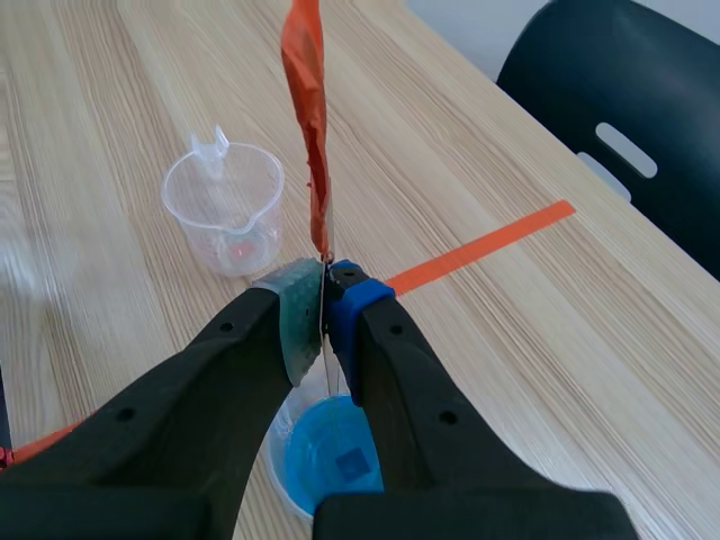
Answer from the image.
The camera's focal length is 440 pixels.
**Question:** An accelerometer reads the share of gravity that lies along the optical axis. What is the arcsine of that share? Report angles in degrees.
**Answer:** 58

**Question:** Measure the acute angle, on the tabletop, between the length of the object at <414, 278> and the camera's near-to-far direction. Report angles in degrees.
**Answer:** 57

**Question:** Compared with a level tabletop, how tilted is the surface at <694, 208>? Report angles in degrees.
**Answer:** 81

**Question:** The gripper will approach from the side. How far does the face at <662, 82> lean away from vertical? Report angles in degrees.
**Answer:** 32

